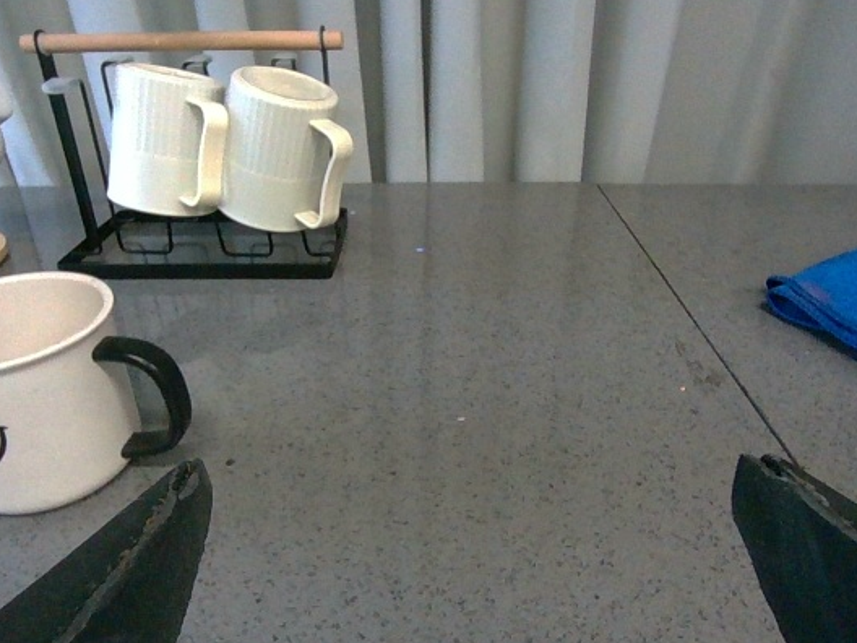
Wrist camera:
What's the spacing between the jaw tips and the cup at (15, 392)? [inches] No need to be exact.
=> ~9 in.
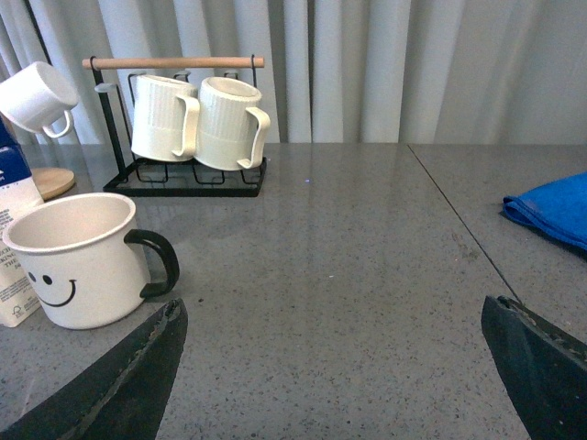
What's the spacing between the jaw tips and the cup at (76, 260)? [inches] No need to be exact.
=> ~9 in.
